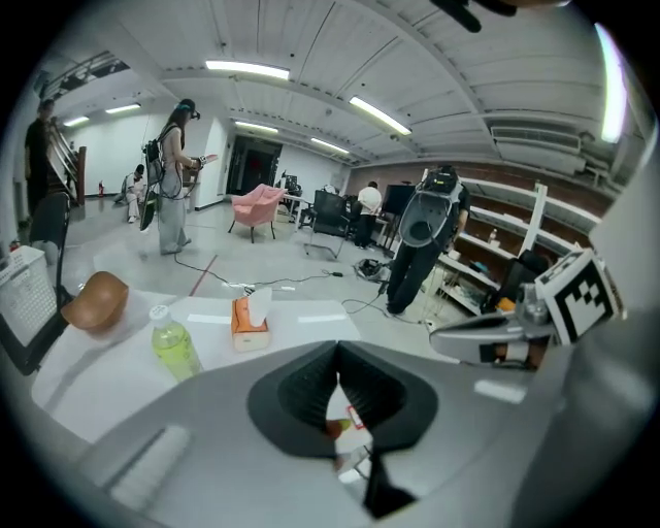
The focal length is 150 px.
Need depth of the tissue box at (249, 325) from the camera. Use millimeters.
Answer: 330mm.
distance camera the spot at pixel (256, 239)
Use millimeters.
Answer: 2258mm.
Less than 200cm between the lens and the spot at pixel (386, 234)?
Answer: No.
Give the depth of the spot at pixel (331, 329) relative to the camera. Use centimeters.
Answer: 49.6cm.
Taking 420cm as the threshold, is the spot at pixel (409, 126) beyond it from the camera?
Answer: No.
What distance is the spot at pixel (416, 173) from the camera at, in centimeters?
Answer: 329.3cm.
